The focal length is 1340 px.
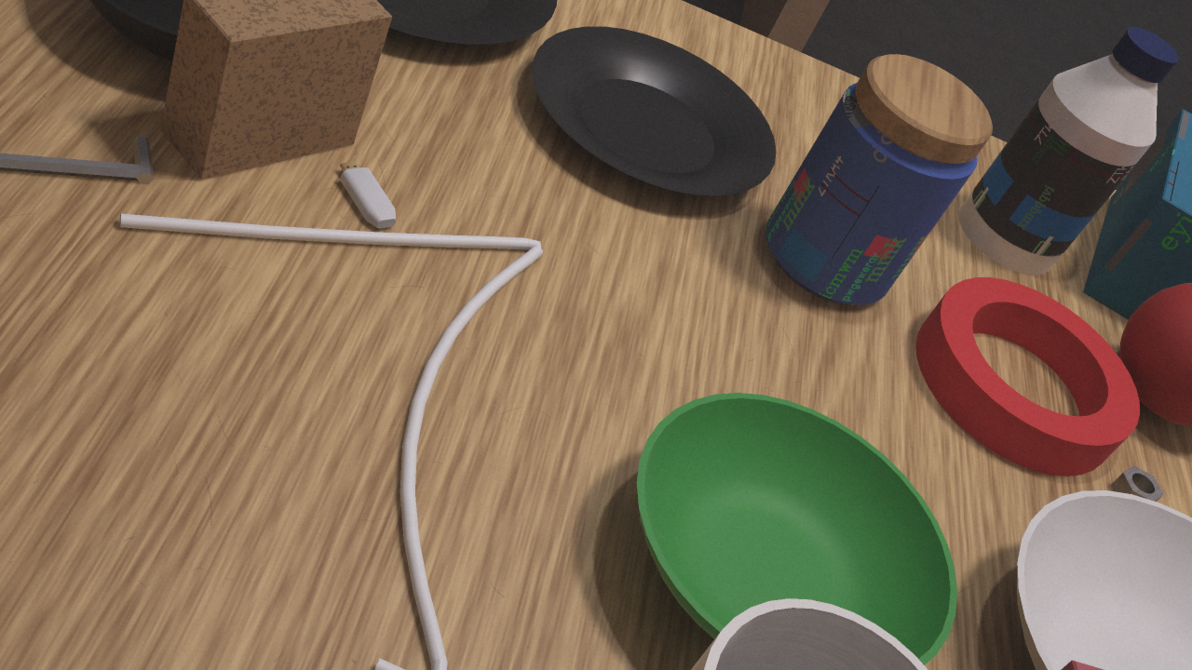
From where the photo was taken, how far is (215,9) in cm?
53.4

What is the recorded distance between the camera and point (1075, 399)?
0.692m

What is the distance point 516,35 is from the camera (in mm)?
711

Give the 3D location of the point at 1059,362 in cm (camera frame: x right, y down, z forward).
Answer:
(24.3, 1.4, 70.1)

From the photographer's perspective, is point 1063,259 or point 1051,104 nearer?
point 1051,104

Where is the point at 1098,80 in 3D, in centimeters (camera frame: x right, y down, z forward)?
(26.3, -13.3, 69.9)

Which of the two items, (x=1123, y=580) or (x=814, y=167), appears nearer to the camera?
(x=1123, y=580)

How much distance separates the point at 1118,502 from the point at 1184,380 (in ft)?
0.373

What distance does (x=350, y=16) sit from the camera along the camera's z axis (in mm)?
564

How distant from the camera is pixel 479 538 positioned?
1.618 feet

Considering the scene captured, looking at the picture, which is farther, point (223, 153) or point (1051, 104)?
point (1051, 104)

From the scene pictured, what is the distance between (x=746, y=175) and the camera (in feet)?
2.300

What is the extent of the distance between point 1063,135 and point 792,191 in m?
0.160

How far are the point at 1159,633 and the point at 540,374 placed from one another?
11.58 inches

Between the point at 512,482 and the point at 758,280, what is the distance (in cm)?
20.4

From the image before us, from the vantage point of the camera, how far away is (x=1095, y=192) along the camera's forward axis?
2.367 feet

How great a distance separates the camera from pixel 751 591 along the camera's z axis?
0.518 metres
